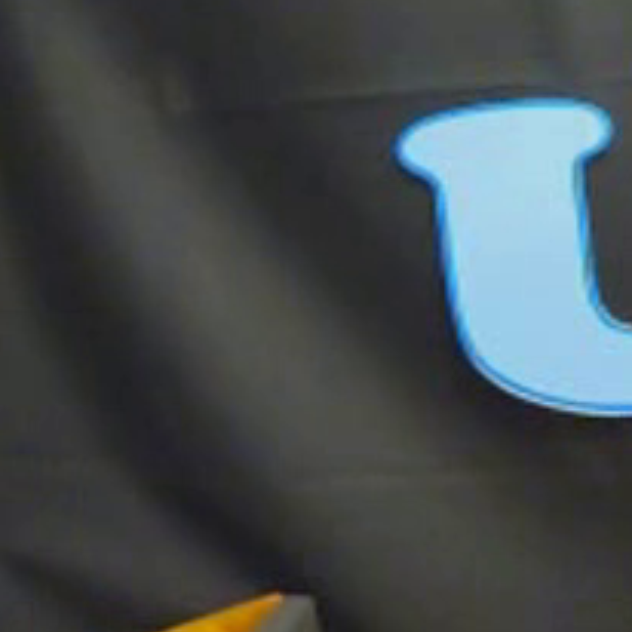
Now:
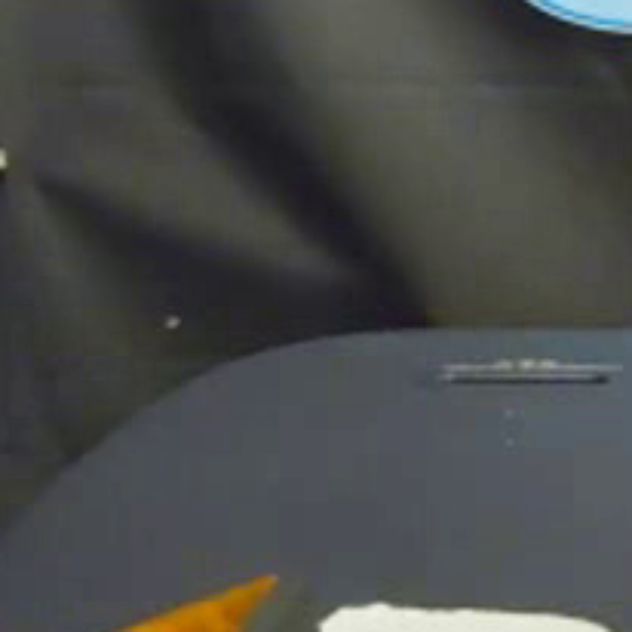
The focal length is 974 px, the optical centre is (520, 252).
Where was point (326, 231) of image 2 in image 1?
hidden
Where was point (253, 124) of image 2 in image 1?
[212, 511]
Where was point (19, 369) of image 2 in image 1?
out of view
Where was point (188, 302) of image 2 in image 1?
out of view
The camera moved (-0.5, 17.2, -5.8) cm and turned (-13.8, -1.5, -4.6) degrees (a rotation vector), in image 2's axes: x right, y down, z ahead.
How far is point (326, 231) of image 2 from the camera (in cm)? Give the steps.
Match in image 1: hidden, so can't triangulate
Depth by eye ≈ 91.2 cm
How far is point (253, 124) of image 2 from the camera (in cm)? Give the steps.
Match in image 1: (212, 511)
Lens distortion: too large to triangulate
Depth by eye ≈ 87.8 cm
